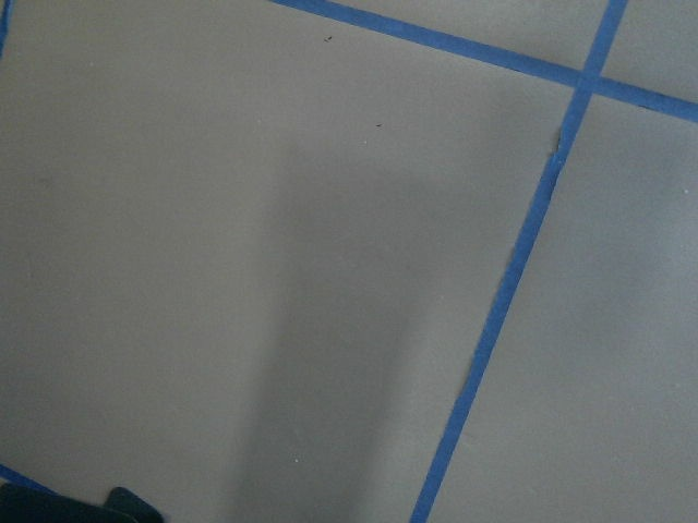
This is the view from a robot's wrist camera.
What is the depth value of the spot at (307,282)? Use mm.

338 mm

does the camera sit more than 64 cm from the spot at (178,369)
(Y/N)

N

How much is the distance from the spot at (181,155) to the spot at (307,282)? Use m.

0.126 m

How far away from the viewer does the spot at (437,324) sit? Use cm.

32.3 cm

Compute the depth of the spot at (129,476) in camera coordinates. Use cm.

37.2 cm

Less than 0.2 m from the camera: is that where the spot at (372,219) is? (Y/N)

N

